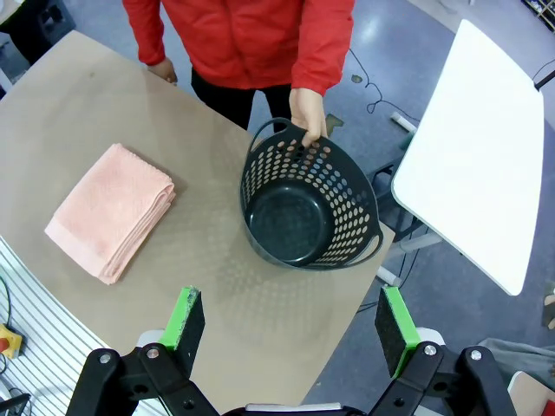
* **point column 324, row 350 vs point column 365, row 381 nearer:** Point column 324, row 350.
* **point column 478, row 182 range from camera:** 0.88 meters.
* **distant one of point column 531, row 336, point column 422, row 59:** Point column 422, row 59.
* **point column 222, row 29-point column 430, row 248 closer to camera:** Point column 222, row 29.
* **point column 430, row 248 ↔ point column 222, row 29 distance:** 1.65 meters.
